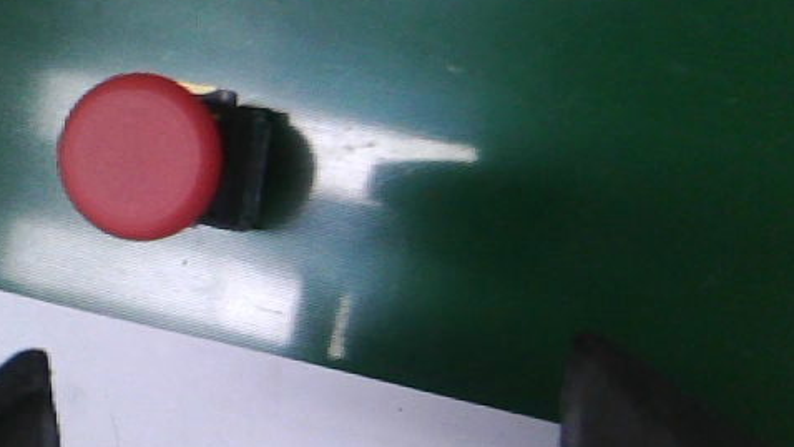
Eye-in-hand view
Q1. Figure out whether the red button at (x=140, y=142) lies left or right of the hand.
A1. Left

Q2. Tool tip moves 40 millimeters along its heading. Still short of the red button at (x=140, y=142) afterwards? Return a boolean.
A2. True

